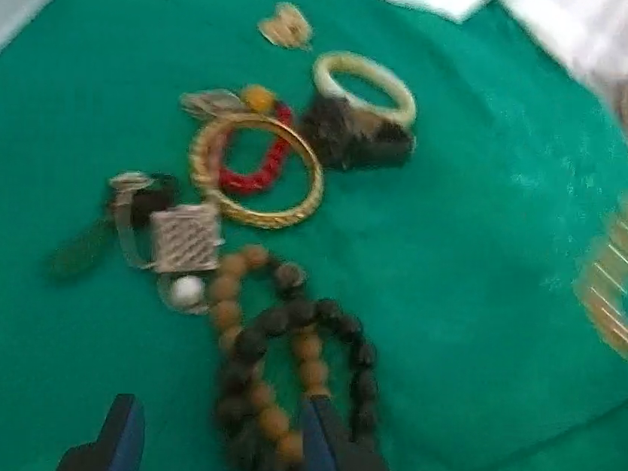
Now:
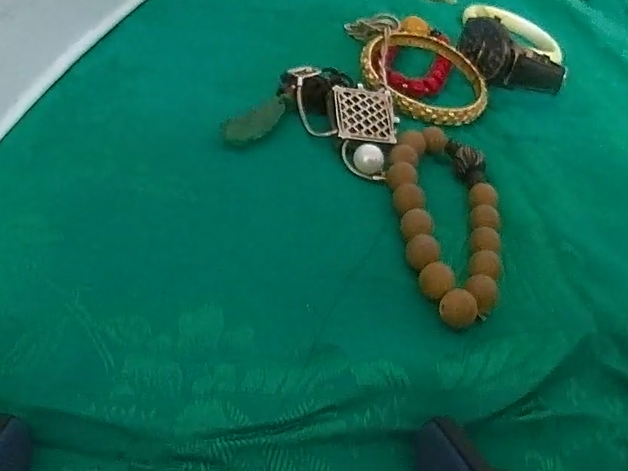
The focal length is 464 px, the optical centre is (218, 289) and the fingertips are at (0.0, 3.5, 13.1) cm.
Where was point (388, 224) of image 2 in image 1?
[205, 363]
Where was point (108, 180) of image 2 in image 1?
out of view
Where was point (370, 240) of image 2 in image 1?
[186, 384]
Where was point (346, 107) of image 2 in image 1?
[165, 237]
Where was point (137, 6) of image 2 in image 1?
out of view
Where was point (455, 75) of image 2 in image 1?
[292, 161]
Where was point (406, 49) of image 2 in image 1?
[244, 132]
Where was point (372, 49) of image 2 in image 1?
[205, 143]
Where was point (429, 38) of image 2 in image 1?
[269, 120]
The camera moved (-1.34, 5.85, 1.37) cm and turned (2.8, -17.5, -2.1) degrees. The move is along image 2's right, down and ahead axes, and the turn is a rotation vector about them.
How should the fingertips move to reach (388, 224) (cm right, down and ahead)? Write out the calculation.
Same point in image 1: (205, 363)
Lens distortion: small
Without the rotation = (205, 363) rotated by (-2.8, 17.5, 2.1) degrees = (347, 392)
Disparity in y = 392 − 224 = 168 px
Pixels from centre = 392 − 289 = 103 px
Depth = (focal length × move down − pixels from centre × move ahead) ÷ disparity = (464 × 5.85 − 103 × 1.37) ÷ 168 = (2714.4 − 141.11) ÷ 168 = 2573.29 ÷ 168 = 15.3 cm
Right of the camera ≈ 5.9 cm
Down from the camera ≈ -2.3 cm
Offset = (right, down, depth) − fingertips = (5.9, -2.3, 15.3) − (0.0, 3.5, 13.1) = (5.9, -5.8, 2.2) cm
Would the fingertips close on that exact spot? no
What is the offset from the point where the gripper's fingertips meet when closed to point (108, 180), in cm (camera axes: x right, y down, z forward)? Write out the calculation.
Same point in image 1: out of view, so can't triangulate
Depth ≈ 15.9 cm
Right of the camera ≈ -3.9 cm
Down from the camera ≈ -3.9 cm
Offset = (right, down, depth) − fingertips = (-3.9, -3.9, 15.9) − (0.0, 3.5, 13.1) = (-3.9, -7.4, 2.8) cm
Would the fingertips close on that exact spot? no
